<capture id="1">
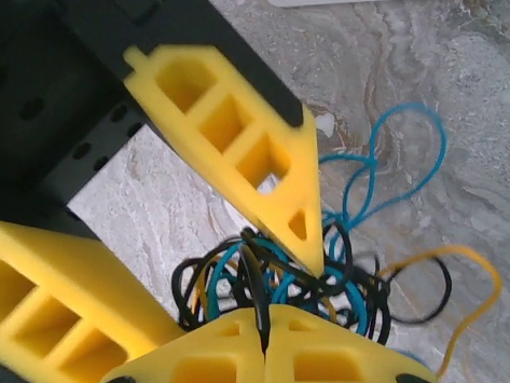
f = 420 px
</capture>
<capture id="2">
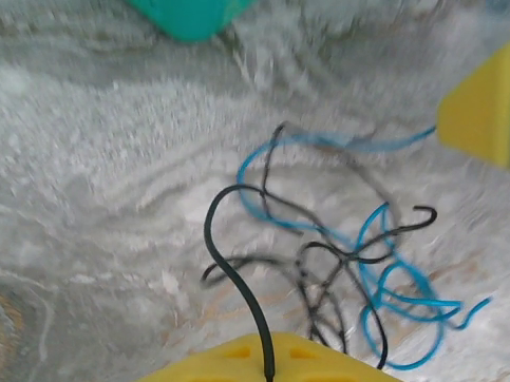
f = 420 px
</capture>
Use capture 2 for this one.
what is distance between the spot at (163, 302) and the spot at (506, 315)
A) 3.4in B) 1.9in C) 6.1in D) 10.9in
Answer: C)
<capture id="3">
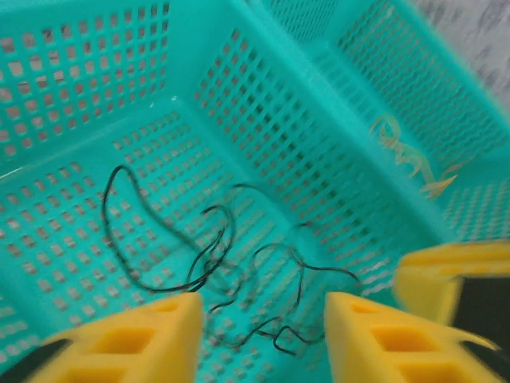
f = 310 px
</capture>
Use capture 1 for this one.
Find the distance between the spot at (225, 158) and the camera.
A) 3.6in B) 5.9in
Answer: A)
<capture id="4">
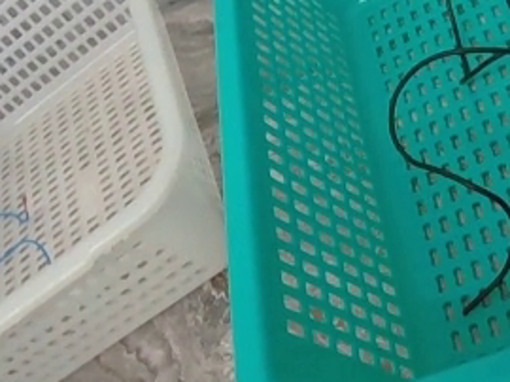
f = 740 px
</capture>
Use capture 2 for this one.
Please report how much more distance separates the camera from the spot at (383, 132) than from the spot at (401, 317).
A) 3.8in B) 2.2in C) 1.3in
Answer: C)
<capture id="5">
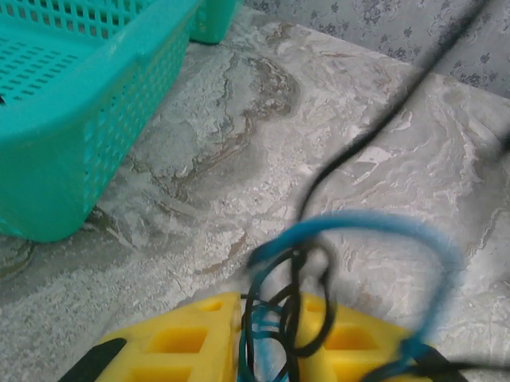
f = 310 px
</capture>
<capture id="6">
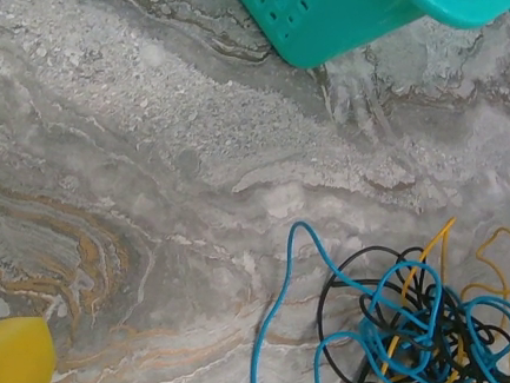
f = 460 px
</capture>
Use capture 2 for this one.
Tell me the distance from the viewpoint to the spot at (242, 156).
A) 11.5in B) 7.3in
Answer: B)
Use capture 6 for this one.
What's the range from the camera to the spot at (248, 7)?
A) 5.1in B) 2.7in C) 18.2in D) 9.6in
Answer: D)
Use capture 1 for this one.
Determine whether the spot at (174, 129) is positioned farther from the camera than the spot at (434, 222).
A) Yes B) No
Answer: B)
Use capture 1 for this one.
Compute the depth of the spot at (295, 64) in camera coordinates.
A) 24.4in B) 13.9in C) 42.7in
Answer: B)
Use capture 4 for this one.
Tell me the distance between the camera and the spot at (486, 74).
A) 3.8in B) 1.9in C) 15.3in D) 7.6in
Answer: C)
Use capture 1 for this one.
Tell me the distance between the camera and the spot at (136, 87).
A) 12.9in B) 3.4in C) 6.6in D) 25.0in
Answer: B)
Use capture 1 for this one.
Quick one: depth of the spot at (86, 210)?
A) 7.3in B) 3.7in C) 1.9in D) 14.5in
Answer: D)
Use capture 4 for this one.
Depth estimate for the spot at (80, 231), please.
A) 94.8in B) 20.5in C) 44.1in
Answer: B)
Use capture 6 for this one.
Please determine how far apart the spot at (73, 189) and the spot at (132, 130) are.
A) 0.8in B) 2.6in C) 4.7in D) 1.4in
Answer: D)
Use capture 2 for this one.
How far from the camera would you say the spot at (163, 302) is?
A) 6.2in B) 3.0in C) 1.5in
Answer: A)
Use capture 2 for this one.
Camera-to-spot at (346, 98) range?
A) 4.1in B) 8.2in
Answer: B)
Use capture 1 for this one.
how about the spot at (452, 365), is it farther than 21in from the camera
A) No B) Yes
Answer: A)
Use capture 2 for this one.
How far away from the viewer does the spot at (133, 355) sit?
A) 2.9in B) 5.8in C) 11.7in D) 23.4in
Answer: B)
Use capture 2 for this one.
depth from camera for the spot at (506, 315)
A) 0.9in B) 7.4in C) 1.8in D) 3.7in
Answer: B)
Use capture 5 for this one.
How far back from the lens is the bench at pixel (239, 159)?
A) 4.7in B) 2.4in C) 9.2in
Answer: C)
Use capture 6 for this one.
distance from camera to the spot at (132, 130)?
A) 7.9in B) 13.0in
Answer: A)
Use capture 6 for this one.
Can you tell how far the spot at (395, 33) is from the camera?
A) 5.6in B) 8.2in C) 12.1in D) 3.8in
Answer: C)
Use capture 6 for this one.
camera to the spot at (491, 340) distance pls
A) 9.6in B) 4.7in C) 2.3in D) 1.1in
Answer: A)
